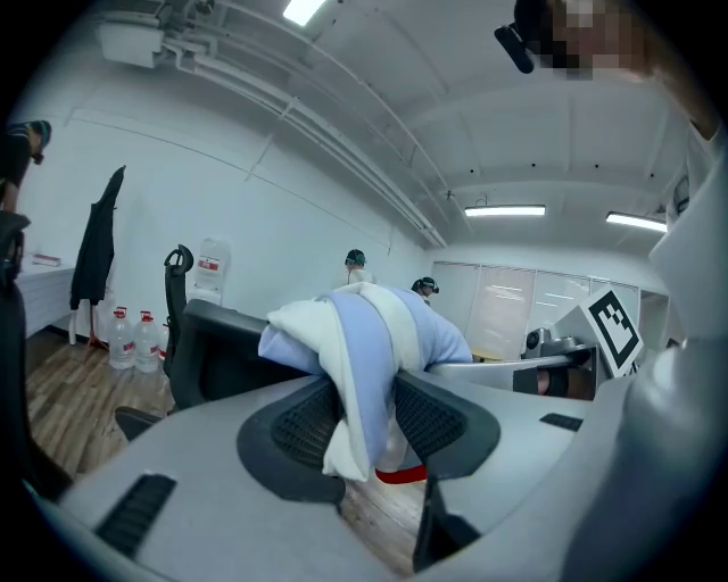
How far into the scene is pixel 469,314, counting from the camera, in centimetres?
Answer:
Approximately 285.3 cm.
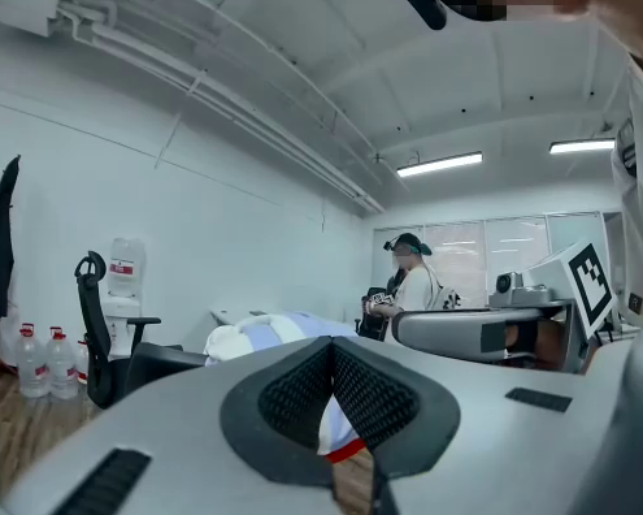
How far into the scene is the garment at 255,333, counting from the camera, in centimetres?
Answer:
Approximately 16.5 cm.
